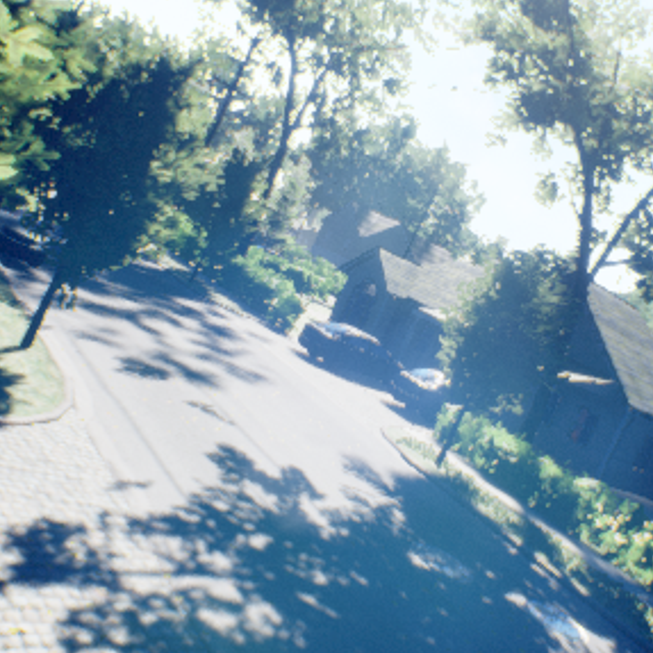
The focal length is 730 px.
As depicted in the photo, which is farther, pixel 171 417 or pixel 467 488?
pixel 467 488

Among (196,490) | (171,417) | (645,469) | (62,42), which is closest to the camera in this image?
(62,42)

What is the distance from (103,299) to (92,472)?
12200 mm

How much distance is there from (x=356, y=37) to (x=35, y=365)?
3067 cm

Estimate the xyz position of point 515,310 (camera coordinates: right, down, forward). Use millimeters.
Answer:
(4996, -436, 18613)

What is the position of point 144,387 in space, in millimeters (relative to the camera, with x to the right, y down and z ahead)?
(-3572, 1193, 15222)

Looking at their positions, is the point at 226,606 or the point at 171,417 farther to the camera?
the point at 171,417

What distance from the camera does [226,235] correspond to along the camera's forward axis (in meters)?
32.1

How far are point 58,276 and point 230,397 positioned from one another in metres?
5.10

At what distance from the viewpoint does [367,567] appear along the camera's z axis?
36.8ft

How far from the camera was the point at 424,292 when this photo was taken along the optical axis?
4068 centimetres

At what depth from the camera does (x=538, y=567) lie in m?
15.0

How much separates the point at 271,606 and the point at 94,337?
10.0 m

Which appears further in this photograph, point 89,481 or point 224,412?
point 224,412

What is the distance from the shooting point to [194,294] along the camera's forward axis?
30389 millimetres

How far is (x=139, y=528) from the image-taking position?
938cm

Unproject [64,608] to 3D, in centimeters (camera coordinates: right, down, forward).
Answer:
(-237, 259, 721)

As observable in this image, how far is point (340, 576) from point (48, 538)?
4.05 m

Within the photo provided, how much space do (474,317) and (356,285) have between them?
25285mm

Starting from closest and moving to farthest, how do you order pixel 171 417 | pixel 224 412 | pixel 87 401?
1. pixel 87 401
2. pixel 171 417
3. pixel 224 412

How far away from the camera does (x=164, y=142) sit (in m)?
13.4

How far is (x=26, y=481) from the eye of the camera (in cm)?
931

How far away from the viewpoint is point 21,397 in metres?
11.7
